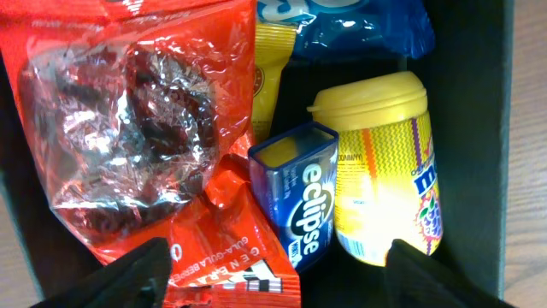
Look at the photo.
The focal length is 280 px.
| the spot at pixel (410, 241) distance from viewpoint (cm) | 13.0 |
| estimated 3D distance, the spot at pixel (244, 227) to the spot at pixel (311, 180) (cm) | 3.5 |
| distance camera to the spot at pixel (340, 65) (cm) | 15.5 |
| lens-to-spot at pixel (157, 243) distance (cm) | 8.6 |
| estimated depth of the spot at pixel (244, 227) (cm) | 11.8 |
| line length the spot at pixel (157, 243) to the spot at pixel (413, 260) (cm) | 7.6 |
